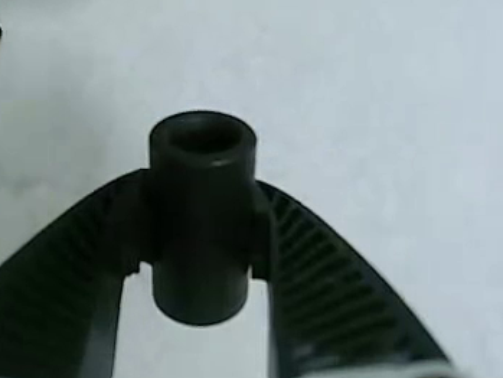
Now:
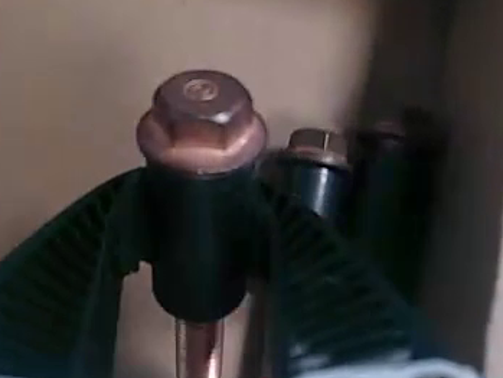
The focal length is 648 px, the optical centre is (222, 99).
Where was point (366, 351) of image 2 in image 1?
on the gripper
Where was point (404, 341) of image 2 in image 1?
on the gripper
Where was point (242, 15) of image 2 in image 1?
out of view
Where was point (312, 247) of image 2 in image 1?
on the gripper
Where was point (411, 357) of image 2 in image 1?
on the gripper
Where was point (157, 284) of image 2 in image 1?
on the gripper
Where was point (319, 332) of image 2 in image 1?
on the gripper
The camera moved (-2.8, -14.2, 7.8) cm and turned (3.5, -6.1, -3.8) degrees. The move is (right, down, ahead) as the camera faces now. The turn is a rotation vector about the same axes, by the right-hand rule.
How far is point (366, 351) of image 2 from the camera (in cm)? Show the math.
Match in image 1: it moves with the camera, so can't triangulate
Estimated depth ≈ 8.6 cm
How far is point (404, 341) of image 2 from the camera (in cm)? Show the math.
Match in image 1: it moves with the camera, so can't triangulate
Estimated depth ≈ 8.8 cm
